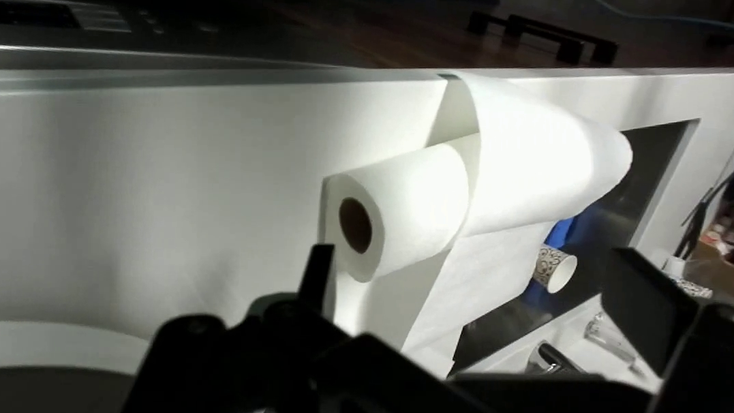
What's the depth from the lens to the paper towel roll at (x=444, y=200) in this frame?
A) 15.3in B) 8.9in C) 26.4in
A
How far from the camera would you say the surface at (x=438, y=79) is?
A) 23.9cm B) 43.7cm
B
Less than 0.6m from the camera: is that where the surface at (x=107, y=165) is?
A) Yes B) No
A
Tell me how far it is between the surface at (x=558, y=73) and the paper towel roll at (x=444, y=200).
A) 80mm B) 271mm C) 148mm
B
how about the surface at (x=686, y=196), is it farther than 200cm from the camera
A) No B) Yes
A
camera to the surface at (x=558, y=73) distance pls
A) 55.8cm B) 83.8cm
A
